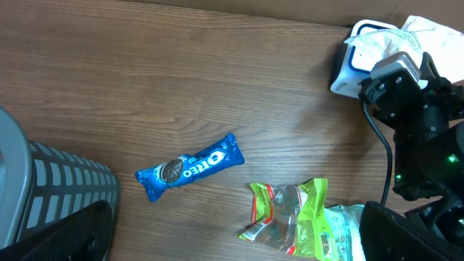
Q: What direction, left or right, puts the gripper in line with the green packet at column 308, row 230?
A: right
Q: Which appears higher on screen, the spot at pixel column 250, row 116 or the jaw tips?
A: The spot at pixel column 250, row 116.
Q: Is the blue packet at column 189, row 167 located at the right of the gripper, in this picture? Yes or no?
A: No.
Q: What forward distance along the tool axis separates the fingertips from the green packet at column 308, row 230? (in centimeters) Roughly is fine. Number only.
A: 22
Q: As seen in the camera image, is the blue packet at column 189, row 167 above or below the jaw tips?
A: Above.
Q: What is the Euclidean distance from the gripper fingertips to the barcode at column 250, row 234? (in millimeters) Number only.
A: 332
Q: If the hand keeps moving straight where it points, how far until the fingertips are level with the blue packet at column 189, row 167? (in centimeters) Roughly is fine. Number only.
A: 28
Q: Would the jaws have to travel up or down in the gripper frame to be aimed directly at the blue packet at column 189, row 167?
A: down
